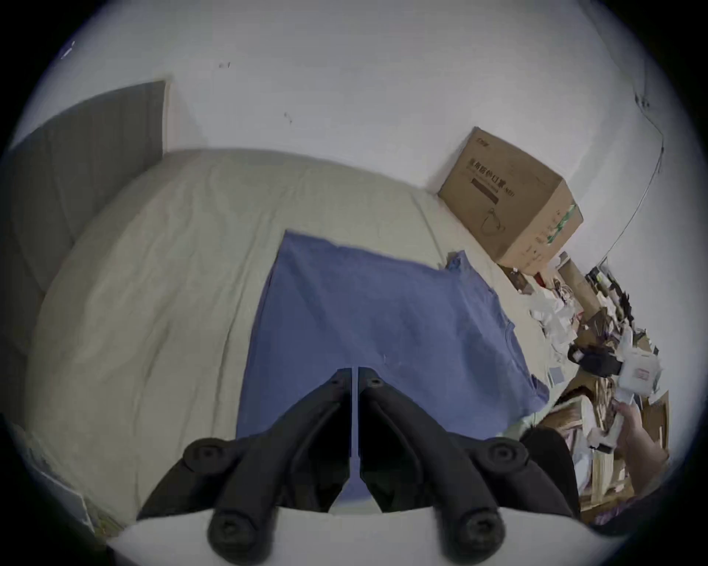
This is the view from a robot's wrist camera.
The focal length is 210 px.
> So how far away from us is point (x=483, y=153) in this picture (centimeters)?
81.9 centimeters
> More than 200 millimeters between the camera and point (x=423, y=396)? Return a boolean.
true
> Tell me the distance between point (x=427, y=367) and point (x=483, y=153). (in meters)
1.100 meters
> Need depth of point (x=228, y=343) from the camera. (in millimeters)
261 millimeters
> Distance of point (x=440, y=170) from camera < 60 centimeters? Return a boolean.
false
